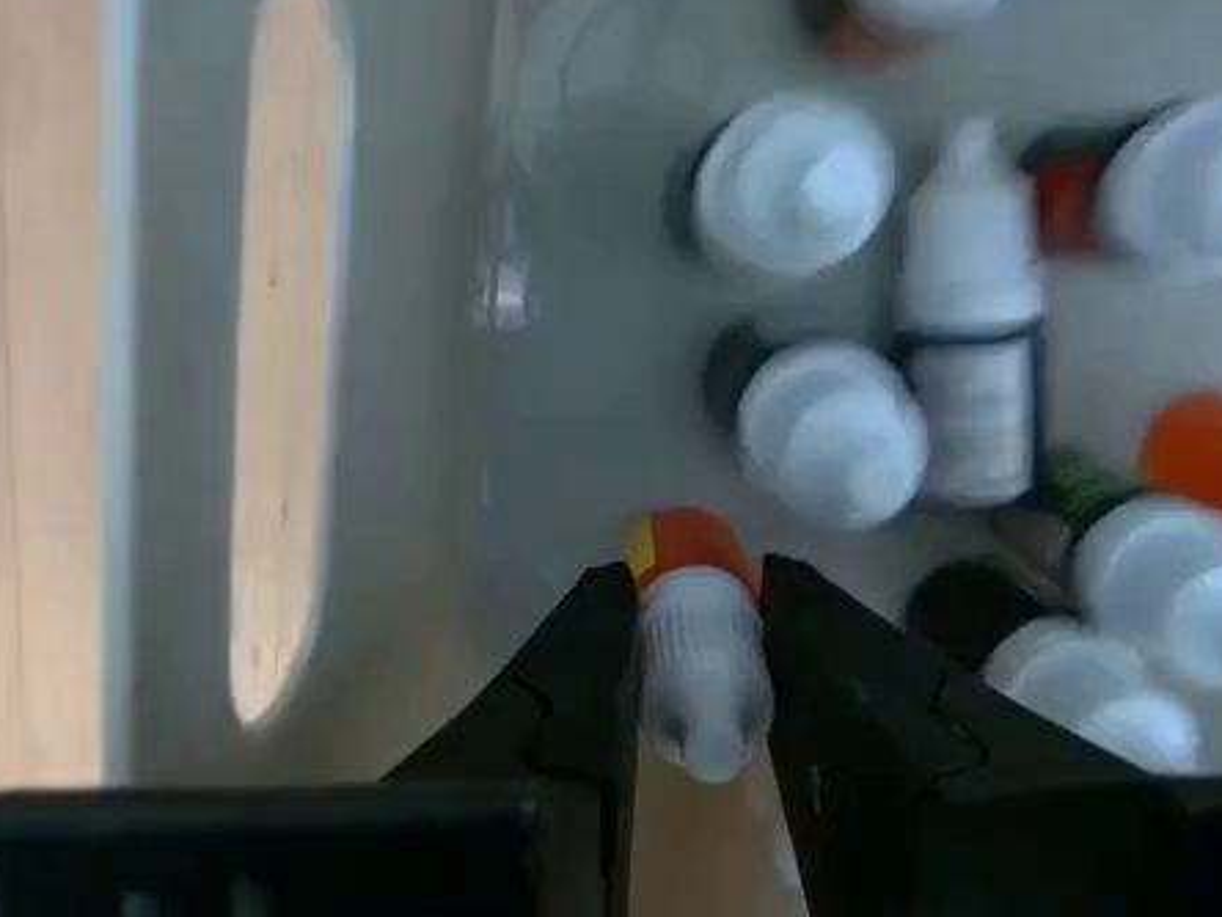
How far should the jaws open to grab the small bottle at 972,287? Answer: 0.7 inches
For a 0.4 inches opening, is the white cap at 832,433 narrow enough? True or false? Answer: false
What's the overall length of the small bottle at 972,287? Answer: 2.0 inches
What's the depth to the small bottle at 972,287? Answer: 4.4 inches
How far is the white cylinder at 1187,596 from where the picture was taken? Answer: 3.7 inches
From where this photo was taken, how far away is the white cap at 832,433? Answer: 4.1 inches
